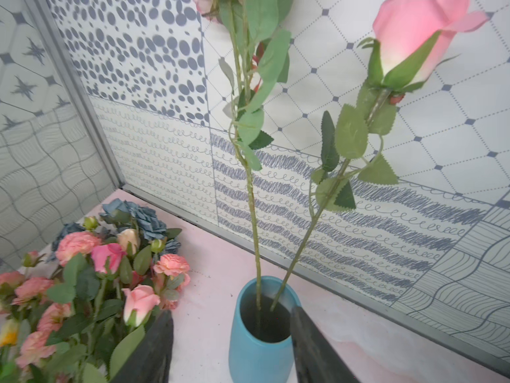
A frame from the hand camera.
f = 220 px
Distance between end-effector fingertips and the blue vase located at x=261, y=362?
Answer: About 18.5 centimeters straight-line.
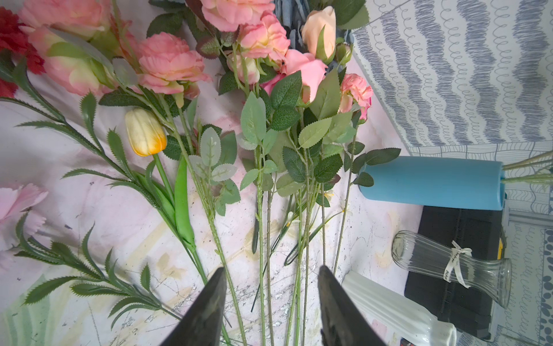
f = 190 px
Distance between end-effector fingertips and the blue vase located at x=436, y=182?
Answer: About 37.0 centimeters straight-line.
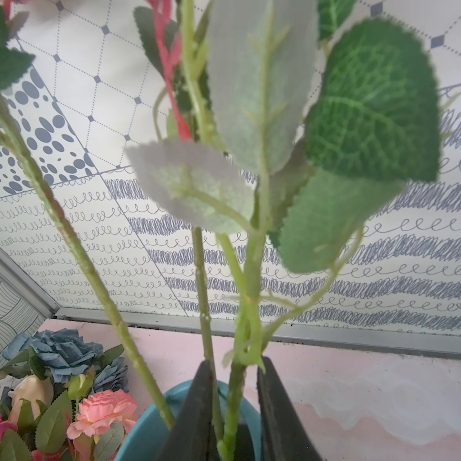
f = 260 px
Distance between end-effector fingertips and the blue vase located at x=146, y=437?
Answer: About 6.3 centimeters straight-line.
